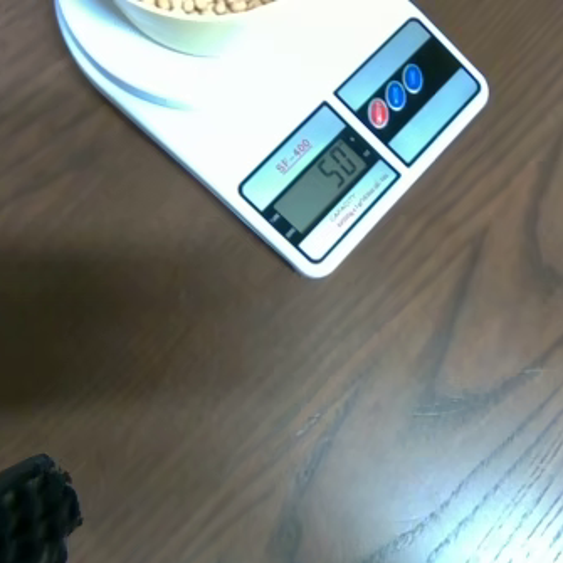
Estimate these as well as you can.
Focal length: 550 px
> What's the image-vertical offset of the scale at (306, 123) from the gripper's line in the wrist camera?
0.032 m up.
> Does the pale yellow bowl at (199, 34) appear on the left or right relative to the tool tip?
Left.
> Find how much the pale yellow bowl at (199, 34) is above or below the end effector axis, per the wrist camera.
0.073 m up.
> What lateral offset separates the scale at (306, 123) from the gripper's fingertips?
0.013 m left.
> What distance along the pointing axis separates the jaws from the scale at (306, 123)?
Around 0.220 m.
